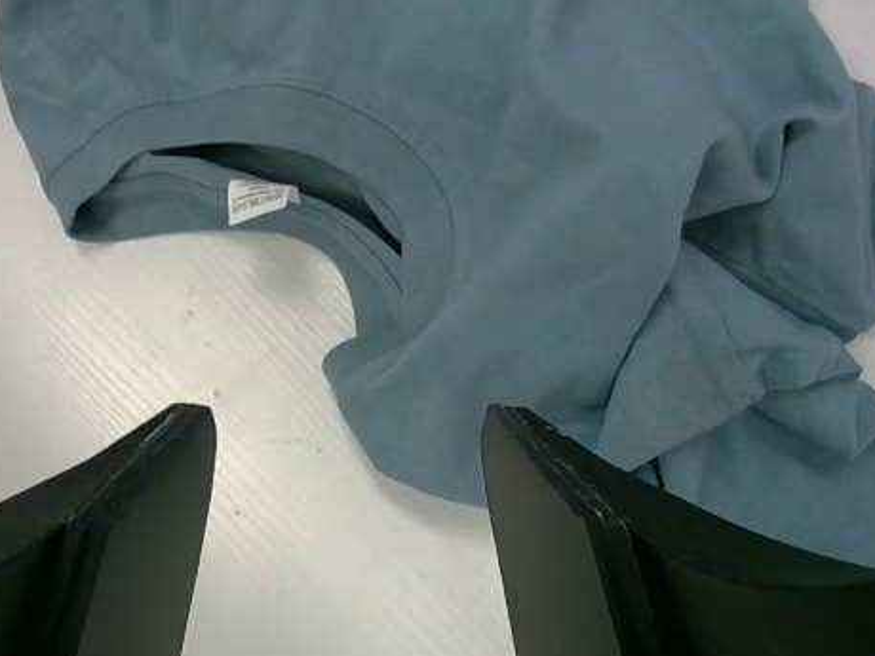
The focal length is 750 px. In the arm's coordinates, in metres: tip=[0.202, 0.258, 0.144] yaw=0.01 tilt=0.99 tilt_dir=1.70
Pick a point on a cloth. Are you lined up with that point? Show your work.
Cloth: pixel (611, 204)
Going straight down, the gripper lands at: (408, 416)
Error right in the image ≈ 0.063 m
Error up in the image ≈ 0.058 m
Image right, in the arm's axes = (cos(yaw), sin(yaw)) = (cos(0.01), sin(0.01)) = (1.000, 0.010)
Image up, in the arm's axes = (-sin(yaw), cos(yaw)) = (-0.010, 1.000)
Move = error right × image right + error up × image up = 0.063 × (1.000, 0.010) + 0.058 × (-0.010, 1.000) = (0.062, 0.059) m
Target = tip + move = (0.202, 0.258) + (0.062, 0.059) = (0.264, 0.317) m
Length of the move = √(0.062² + 0.059²) = 0.086 m
Lined up (within 0.02 m)? 0.086 ≥ 0.02, so no
